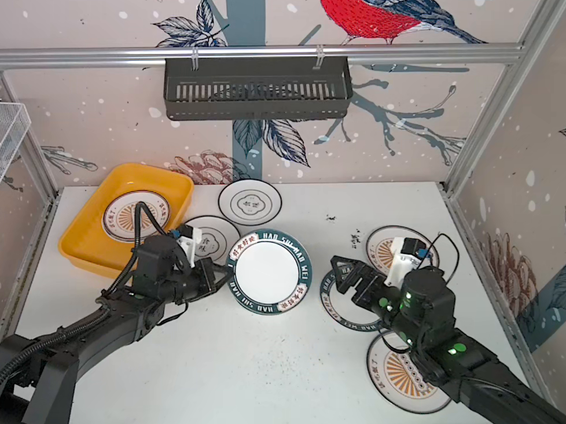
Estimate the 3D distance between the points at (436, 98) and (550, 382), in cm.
69.7
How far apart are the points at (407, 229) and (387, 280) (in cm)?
46.0
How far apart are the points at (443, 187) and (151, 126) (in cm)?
86.9
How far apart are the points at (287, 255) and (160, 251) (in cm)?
30.9
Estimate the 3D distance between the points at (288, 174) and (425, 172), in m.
0.396
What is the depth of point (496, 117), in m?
1.053
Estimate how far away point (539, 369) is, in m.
0.929
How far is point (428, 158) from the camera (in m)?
1.204
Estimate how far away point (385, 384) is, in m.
0.859
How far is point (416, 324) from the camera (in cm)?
62.1
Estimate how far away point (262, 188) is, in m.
1.221
